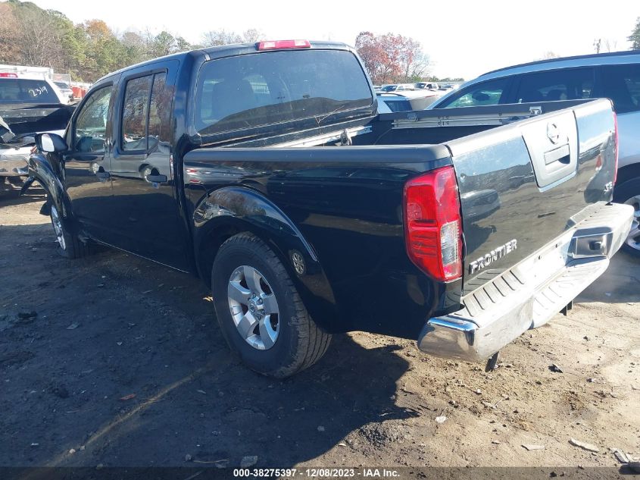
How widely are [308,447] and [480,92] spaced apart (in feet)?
15.7

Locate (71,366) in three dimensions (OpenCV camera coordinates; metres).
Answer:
(-1.74, 0.89, 3.81)

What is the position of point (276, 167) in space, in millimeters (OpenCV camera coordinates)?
(-237, -395, 2990)

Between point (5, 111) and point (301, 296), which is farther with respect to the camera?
point (5, 111)

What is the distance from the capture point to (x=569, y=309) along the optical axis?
3.28 meters

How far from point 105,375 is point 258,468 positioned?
1496 mm

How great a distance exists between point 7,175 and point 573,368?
9.19 m

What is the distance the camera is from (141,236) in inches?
177

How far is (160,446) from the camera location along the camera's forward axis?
9.60 feet

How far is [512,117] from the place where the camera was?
3.97m

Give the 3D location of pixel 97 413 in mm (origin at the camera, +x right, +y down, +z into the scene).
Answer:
(-1330, 1036, 3252)

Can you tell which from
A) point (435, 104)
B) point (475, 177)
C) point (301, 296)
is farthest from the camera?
point (435, 104)

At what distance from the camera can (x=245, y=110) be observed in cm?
399

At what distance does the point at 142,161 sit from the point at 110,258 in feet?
8.42

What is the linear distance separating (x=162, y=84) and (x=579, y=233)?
117 inches

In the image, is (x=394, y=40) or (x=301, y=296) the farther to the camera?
(x=394, y=40)

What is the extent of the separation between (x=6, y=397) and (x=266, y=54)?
118 inches

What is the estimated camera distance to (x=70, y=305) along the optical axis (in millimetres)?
4910

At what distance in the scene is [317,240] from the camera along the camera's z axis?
9.42ft

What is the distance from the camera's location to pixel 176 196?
383 centimetres

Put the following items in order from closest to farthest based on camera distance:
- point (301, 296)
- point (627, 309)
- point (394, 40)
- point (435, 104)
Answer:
point (301, 296), point (627, 309), point (435, 104), point (394, 40)

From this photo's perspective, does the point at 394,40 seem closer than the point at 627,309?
No

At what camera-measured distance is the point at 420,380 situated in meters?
3.42
